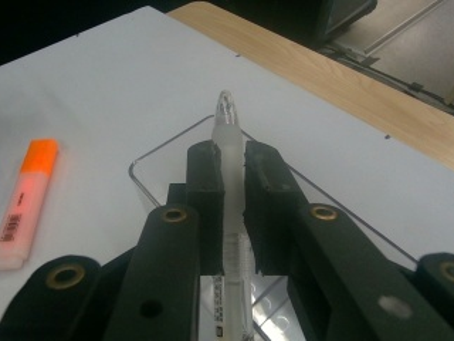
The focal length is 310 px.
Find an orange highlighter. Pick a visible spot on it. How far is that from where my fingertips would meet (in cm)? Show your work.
Where the fingertips would meet: pixel (232, 188), depth ≈ 11.2 cm
Orange highlighter: pixel (19, 222), depth ≈ 23.6 cm
Forward = object depth − fingertip depth = 23.6 − 11.2 = 12.4 cm
Right of the fingertips ≈ -15.4 cm
Down from the fingertips ≈ 3.4 cm
Distance = √(forward² + right² + down²) = √(12.4² + (-15.4)² + 3.4²) = 20.1 cm
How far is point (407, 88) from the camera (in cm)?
137.8
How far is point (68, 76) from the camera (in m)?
0.38
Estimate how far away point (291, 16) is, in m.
1.37
